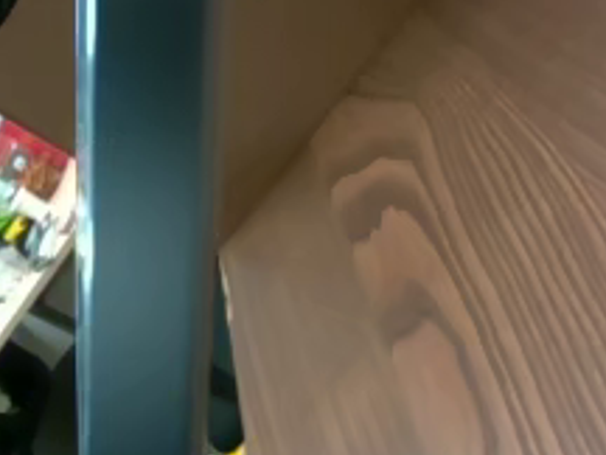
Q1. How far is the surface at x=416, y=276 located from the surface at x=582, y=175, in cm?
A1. About 12.4 centimeters, straight-line.

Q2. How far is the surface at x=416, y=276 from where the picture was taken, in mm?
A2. Depth: 606 millimeters.

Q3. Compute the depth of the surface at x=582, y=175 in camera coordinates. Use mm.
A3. Its depth is about 526 millimeters.

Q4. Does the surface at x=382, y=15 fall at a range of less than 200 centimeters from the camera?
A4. yes

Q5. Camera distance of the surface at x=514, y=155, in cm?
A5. I'd estimate 58.6 centimeters.

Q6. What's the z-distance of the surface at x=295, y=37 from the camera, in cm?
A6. Maybe 80.9 centimeters.

